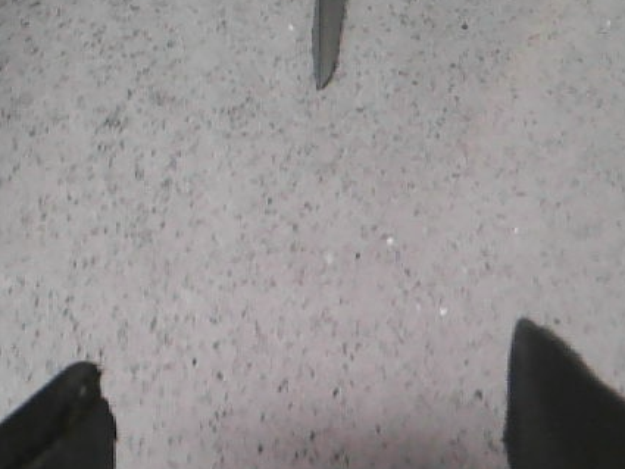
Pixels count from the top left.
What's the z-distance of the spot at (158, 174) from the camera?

0.287 m.

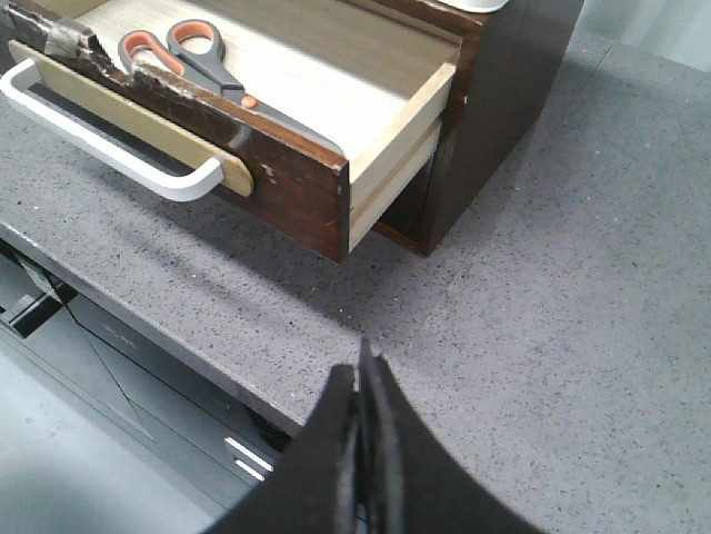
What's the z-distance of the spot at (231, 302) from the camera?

0.428 m.

